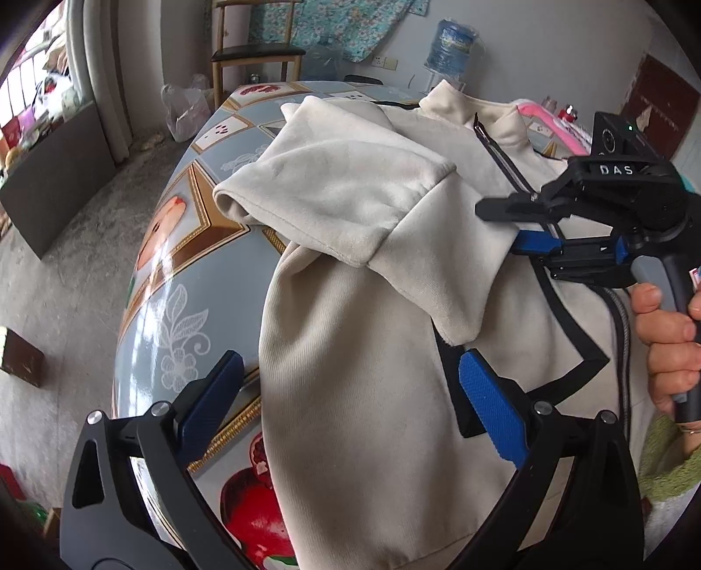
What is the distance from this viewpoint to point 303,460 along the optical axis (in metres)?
0.09

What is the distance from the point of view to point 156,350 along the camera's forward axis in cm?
10.9

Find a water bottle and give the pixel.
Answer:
[454, 44]

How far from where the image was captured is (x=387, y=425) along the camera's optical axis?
103 millimetres

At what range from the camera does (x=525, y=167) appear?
28.3 cm

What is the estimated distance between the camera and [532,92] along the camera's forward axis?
141.3 cm

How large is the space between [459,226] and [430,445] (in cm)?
12.2

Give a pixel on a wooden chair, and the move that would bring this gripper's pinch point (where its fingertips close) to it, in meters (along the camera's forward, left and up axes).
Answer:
(259, 57), offset (0.651, 0.385, 0.950)

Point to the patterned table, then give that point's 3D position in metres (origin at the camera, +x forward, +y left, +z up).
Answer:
(193,246), at (0.145, 0.098, 0.020)

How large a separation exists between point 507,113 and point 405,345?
0.42m

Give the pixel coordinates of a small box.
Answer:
[20,364]

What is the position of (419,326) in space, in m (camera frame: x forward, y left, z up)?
(0.133, -0.034, -0.024)

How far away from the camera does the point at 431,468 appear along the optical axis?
3.64 inches

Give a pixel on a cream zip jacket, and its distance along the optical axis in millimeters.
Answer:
(373, 342), 123 millimeters

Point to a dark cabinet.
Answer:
(57, 162)

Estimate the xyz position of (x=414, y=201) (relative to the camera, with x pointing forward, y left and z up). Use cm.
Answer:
(15.6, -3.8, 4.7)

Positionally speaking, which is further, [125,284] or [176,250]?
[125,284]

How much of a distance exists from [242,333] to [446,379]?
0.337 ft

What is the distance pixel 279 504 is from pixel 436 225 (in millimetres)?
157

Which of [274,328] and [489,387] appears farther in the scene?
[274,328]

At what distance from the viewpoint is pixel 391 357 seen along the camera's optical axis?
12.2cm

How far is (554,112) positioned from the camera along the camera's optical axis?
76.6 cm

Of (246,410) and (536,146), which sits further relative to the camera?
(536,146)
